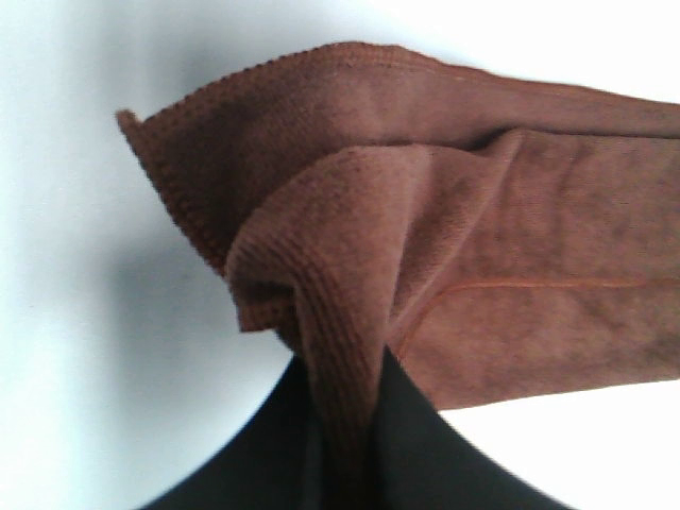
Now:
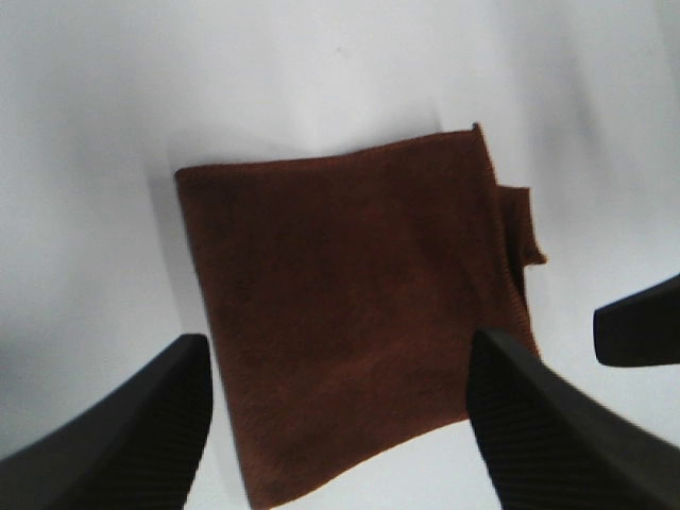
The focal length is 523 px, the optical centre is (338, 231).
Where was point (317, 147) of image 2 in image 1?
[602, 78]
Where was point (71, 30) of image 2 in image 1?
out of view
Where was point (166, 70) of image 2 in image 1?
out of view
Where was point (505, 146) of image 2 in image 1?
out of view
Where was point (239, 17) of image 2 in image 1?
out of view
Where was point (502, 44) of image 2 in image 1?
out of view
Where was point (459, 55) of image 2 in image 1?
out of view
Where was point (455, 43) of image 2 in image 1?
out of view
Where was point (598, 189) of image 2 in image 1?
out of view
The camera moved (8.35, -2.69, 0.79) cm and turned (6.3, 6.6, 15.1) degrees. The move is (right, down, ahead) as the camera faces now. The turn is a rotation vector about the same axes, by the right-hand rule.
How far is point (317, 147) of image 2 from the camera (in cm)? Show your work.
In image 1: (602, 78)
Lens distortion: small
Corrected for the turn = (602, 78) rotated by (-6.3, -6.6, -15.1) degrees = (487, 93)
Parallax in x = 487 − 317 = 170 px
Pixels from centre = 487 − 338 = 149 px
Depth = (focal length × move right − pixels from centre × move ahead) ÷ parallax = (523 × 8.35 − 149 × 0.79) ÷ 170 = (4367.05 − 117.71) ÷ 170 = 4249.34 ÷ 170 = 25.0 cm
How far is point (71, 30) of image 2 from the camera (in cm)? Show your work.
In image 1: out of view, so can't triangulate
Depth ≈ 21.0 cm
